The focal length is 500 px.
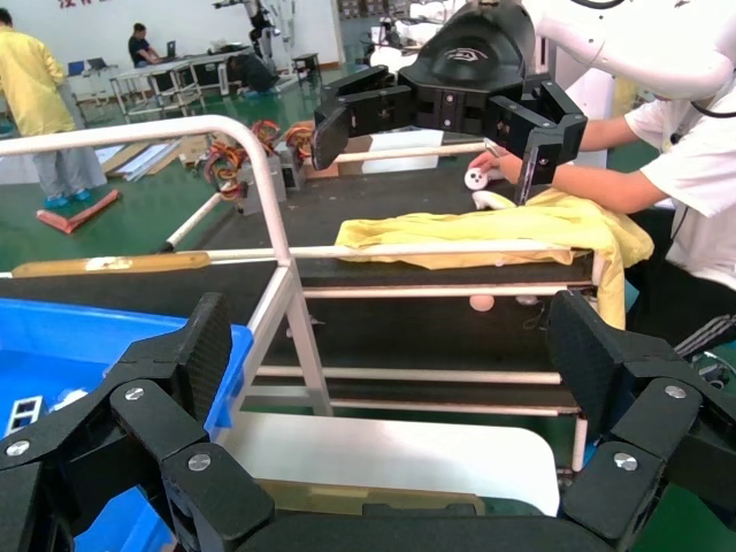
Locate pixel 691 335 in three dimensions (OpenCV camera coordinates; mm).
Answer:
(772, 141, 1198)

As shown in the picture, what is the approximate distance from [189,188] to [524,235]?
4.042 meters

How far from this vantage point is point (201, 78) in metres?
6.067

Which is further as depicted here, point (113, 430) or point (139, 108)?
point (139, 108)

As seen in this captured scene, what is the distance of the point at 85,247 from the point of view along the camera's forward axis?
3.640 meters

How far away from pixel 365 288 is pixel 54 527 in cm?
109.8

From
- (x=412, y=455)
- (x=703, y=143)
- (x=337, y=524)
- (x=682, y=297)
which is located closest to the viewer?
(x=337, y=524)

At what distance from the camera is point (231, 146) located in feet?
5.395

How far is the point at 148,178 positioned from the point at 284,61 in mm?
2598

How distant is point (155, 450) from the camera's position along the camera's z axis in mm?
88

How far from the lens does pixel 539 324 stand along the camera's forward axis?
155.1 centimetres

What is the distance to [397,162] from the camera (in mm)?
1845

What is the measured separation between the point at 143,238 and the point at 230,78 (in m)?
3.154

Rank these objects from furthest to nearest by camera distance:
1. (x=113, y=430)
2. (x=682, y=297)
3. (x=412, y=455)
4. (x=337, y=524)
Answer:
(x=682, y=297), (x=412, y=455), (x=113, y=430), (x=337, y=524)

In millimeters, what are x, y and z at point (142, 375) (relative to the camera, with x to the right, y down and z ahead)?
(-51, 23, 112)

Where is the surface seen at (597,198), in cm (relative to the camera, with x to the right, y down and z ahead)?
(52.6, -17.8, 115.6)

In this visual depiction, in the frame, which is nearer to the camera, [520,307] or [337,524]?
[337,524]

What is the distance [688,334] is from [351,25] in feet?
19.742

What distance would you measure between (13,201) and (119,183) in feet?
2.984

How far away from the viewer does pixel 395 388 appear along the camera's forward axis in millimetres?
1550

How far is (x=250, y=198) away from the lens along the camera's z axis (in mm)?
1604

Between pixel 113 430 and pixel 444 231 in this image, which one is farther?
pixel 444 231

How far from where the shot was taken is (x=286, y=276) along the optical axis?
2.648ft
